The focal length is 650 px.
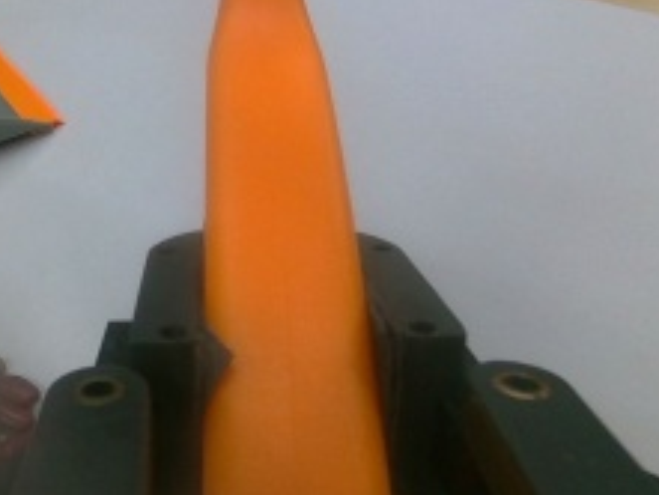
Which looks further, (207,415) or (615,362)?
(615,362)

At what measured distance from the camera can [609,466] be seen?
63 millimetres

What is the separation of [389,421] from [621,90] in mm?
254

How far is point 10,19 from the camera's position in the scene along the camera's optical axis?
321 millimetres

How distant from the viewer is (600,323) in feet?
0.686

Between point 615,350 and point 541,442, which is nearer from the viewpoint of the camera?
point 541,442

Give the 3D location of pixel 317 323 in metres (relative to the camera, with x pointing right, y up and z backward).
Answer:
(-0.002, -0.010, -0.086)

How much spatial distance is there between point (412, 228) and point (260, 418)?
16.0cm

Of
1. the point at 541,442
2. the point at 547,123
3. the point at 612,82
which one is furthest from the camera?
the point at 612,82

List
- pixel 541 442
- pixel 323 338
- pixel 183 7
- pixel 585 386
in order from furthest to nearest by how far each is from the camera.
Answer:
pixel 183 7, pixel 585 386, pixel 323 338, pixel 541 442

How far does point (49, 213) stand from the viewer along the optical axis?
0.226 metres

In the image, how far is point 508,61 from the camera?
30.6 centimetres

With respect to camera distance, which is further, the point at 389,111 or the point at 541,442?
the point at 389,111

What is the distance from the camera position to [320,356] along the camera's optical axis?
8.4 centimetres

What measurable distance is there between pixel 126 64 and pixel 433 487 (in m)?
0.265

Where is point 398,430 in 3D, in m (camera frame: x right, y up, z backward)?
(0.008, -0.022, -0.081)

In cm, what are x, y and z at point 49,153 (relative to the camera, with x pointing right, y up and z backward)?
(-11.4, 3.9, -24.9)

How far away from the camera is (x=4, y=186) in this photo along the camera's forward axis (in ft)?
0.769

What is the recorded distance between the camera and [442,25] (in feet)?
1.072

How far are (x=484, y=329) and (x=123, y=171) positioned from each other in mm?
142

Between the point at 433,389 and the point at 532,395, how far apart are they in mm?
12

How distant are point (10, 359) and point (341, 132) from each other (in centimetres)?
15.3

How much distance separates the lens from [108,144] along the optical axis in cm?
25.4
